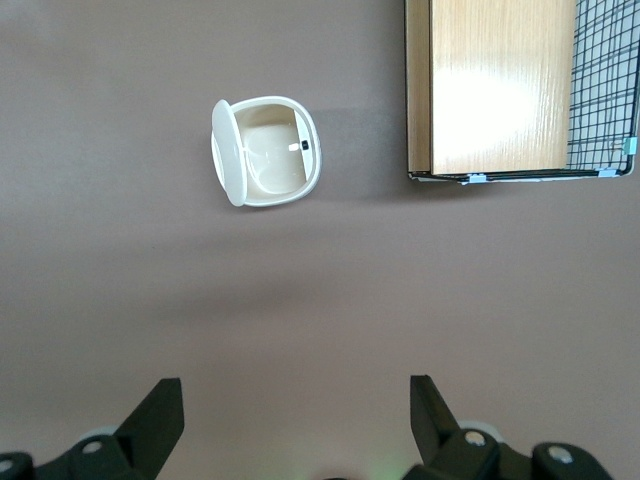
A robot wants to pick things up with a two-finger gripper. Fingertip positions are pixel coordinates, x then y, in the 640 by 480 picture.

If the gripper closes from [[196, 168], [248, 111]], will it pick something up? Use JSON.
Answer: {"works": true}

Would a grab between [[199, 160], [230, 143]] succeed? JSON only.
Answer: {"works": false, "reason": "finger_hits_object"}

